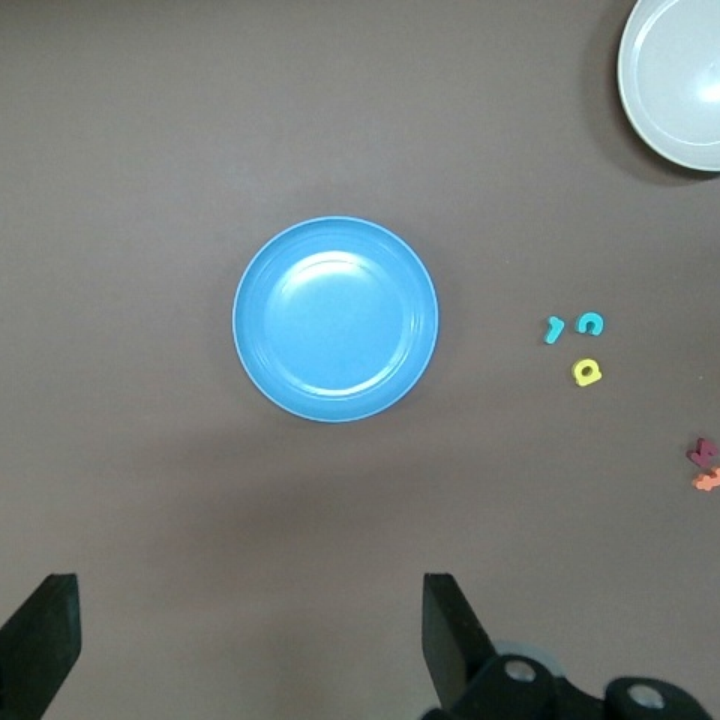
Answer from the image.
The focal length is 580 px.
Your fingertips get to the blue plate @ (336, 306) if you move the hand 6 centimeters right, 8 centimeters up and 42 centimeters forward.
